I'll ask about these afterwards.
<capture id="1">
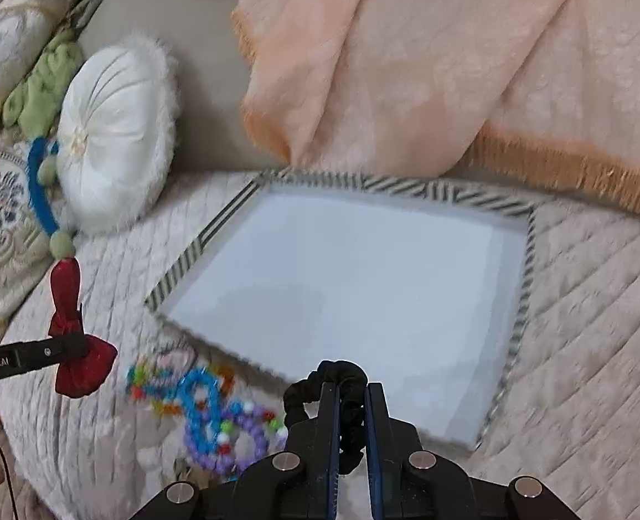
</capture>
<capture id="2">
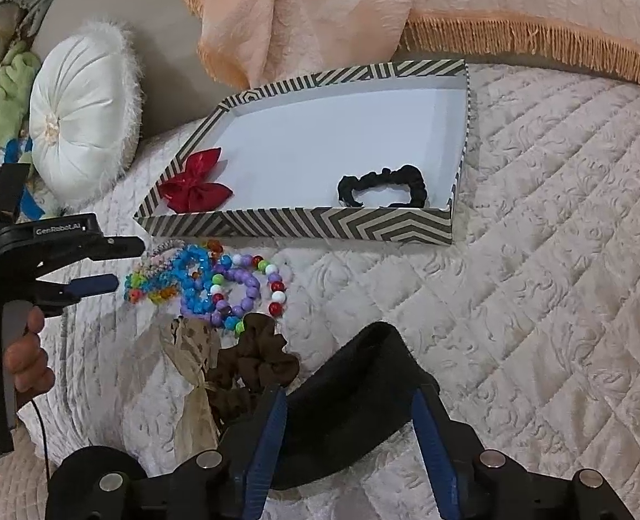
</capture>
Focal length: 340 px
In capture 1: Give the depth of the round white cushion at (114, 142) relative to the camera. 18.3 inches
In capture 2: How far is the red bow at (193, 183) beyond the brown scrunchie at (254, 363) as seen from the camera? 6.8 inches
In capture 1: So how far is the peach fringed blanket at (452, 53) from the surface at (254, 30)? 11.0 inches
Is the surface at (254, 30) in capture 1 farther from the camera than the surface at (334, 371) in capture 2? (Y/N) Y
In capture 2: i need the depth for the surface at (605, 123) 8.9 inches
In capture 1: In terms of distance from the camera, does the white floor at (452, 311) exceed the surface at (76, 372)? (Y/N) Y
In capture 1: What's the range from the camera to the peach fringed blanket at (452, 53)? 10.9 inches
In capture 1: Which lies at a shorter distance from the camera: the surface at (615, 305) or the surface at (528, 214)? The surface at (615, 305)
